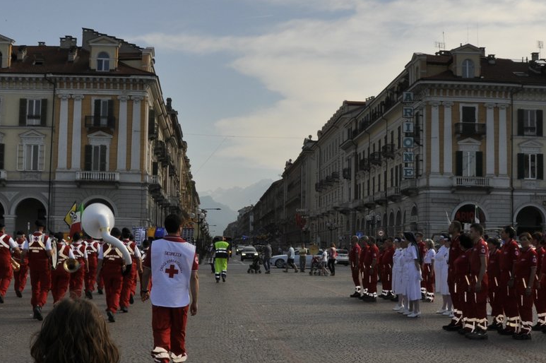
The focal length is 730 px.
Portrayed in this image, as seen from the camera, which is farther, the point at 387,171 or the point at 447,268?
the point at 387,171

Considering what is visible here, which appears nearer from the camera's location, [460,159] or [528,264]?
[528,264]

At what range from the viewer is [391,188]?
62304 millimetres

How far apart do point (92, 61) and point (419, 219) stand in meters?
26.8

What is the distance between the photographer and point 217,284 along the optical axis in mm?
31157

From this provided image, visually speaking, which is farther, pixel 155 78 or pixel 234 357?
pixel 155 78

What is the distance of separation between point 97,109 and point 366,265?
3513cm

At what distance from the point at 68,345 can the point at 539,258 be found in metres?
12.4

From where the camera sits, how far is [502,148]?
55.6 metres

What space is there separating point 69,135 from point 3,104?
5.25 m

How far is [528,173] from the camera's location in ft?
183

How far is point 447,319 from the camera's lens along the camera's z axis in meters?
16.7

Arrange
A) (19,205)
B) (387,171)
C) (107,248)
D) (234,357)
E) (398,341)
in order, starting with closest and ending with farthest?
1. (234,357)
2. (398,341)
3. (107,248)
4. (19,205)
5. (387,171)

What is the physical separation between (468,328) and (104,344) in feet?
36.8

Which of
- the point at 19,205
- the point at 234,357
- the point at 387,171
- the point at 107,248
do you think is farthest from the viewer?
the point at 387,171

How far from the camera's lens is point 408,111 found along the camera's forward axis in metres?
56.3

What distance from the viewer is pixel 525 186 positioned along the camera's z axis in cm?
5537

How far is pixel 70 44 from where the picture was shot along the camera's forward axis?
5841 cm

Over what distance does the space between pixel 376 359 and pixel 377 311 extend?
8432 millimetres

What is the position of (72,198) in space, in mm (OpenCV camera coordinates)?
(-14108, 1230, 51479)

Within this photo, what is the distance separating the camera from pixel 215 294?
24.1 metres

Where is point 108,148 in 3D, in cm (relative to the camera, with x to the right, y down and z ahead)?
(-1181, -234, 5267)

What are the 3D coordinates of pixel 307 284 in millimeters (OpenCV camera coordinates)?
(1490, 4465, 31496)
